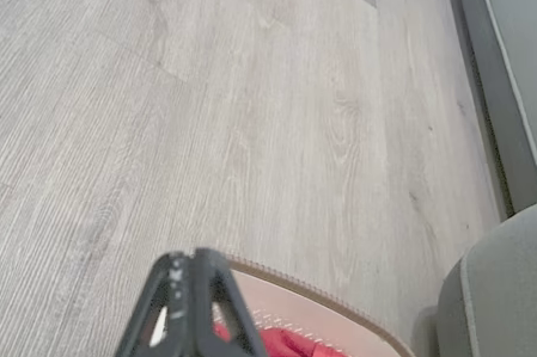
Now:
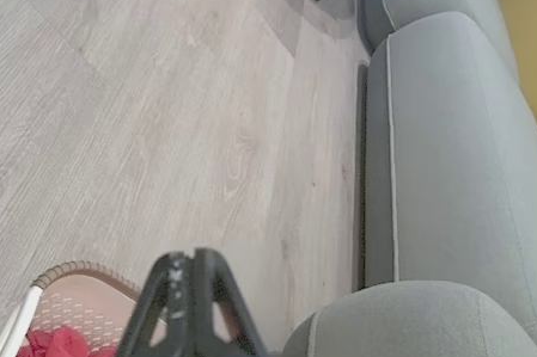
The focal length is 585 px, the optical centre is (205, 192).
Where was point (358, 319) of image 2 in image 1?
[510, 250]
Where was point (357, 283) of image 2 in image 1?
[504, 216]
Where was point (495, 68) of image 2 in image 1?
out of view
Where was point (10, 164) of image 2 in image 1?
[121, 184]
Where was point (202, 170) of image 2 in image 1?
[307, 143]
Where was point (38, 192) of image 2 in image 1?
[153, 204]
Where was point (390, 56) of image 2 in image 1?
out of view
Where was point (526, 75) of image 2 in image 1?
out of view
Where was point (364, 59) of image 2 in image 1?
out of view
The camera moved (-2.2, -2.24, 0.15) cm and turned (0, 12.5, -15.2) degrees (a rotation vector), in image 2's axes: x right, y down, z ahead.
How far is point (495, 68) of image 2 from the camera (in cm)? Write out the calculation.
Match in image 1: out of view, so can't triangulate
Depth by eye ≈ 154.5 cm
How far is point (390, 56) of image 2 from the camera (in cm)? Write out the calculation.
Match in image 1: out of view, so can't triangulate
Depth by eye ≈ 172.3 cm
